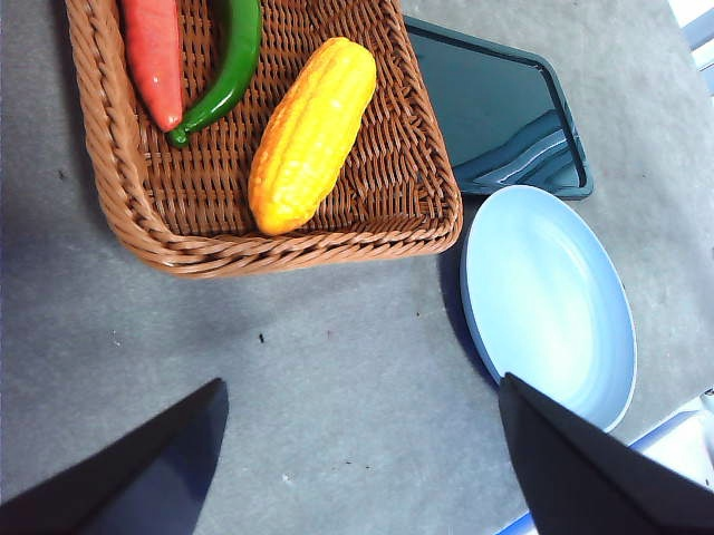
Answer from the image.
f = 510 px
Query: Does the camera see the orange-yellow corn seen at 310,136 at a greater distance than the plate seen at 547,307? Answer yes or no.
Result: No.
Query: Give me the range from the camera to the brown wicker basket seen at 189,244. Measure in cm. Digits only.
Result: 20
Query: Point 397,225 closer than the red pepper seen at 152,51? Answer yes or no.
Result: No.
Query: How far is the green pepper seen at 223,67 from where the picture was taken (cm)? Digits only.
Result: 28
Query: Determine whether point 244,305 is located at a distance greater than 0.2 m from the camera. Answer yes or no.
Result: Yes.
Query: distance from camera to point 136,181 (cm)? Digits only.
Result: 20
